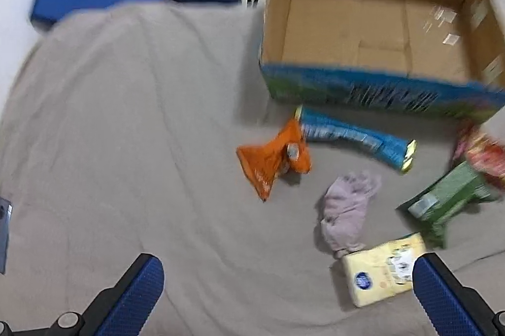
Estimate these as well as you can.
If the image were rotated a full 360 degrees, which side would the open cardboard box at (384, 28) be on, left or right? right
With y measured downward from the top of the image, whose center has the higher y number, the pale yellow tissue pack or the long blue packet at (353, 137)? the pale yellow tissue pack
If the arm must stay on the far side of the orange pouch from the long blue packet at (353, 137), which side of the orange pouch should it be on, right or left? left
